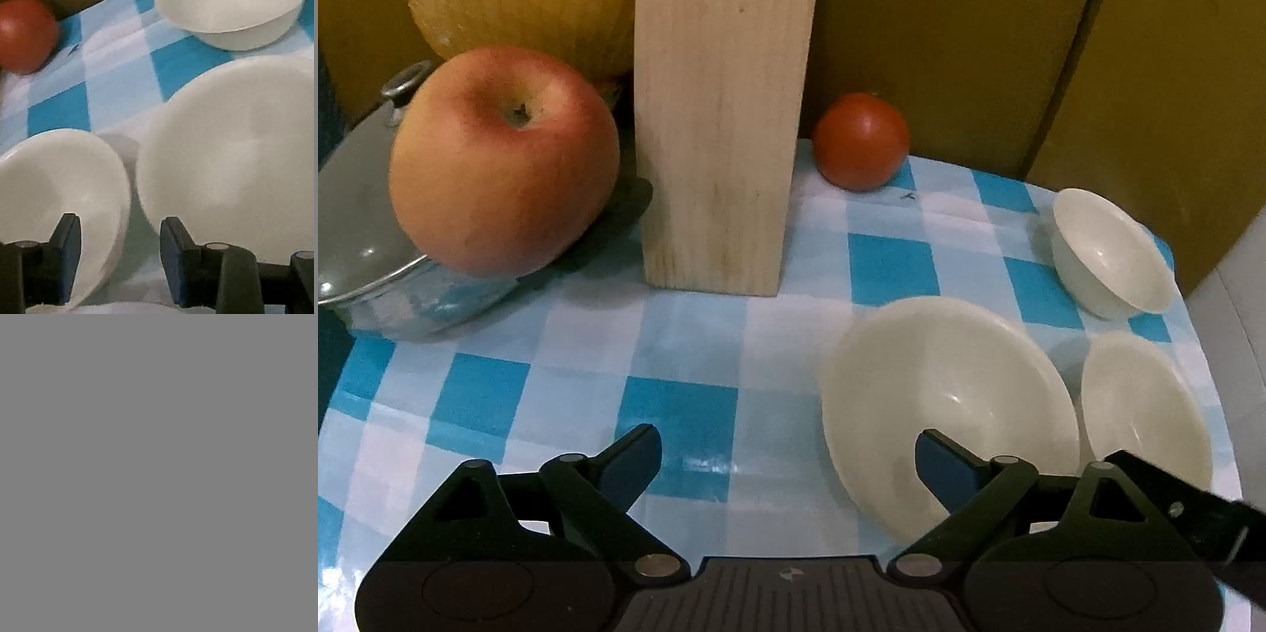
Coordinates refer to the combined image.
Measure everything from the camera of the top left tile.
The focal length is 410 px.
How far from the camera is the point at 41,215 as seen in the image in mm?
247

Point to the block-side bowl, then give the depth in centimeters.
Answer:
(46, 187), 24.4 centimeters

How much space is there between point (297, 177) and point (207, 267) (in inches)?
4.86

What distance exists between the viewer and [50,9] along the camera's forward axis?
0.378 metres

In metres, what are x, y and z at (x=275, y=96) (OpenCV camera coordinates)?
(0.061, -0.030, 0.208)

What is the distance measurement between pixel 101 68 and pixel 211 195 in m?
0.157

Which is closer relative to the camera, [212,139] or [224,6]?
[212,139]

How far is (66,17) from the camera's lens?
389mm

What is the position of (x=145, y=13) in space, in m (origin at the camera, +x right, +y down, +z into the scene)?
(-0.008, -0.121, 0.339)

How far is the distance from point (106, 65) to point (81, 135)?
0.110m

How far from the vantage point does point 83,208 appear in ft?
0.784

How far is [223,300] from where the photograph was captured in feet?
0.246

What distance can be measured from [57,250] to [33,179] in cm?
14.7

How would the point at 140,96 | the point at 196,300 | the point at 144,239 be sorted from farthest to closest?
the point at 140,96
the point at 144,239
the point at 196,300

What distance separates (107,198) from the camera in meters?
0.220

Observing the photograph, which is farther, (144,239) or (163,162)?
(144,239)

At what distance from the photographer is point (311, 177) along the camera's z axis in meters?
0.203

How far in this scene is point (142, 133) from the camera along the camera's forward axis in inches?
10.61
